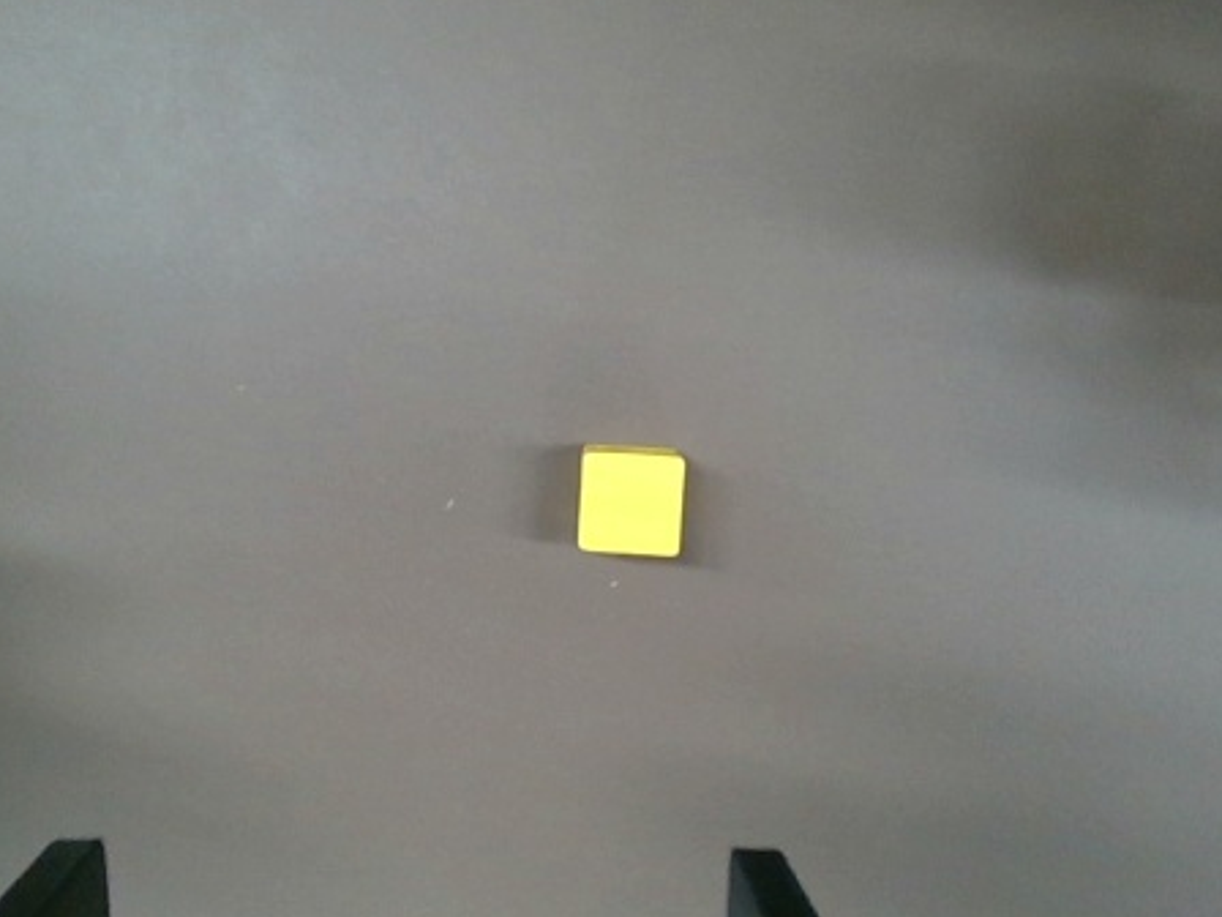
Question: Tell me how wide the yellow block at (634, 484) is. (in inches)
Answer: Roughly 1.9in

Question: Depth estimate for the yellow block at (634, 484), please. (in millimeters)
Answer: Roughly 517mm

